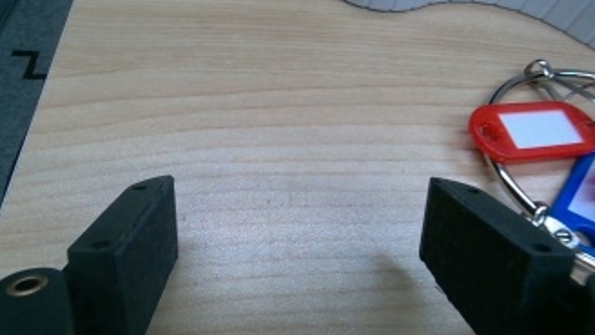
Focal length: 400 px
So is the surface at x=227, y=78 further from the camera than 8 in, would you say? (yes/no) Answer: no
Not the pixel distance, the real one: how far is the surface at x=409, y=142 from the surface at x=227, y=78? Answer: 6.7 cm
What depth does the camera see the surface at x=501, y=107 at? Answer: 13.7 cm
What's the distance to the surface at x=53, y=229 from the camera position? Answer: 10.3 cm
